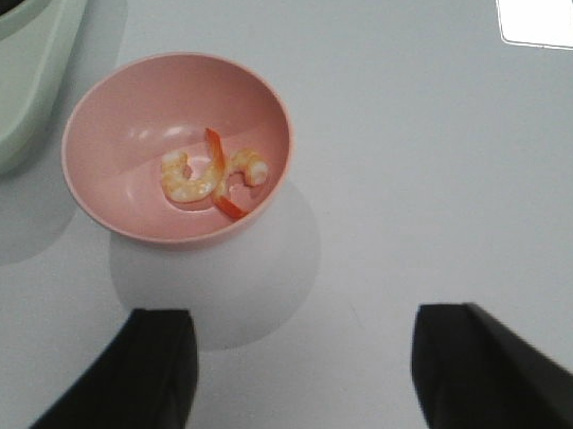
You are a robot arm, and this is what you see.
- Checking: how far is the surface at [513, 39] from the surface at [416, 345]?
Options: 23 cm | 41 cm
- 41 cm
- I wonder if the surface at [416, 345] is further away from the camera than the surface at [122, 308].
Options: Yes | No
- No
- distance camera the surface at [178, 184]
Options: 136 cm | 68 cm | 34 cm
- 34 cm
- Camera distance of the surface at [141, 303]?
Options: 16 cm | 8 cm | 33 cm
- 33 cm
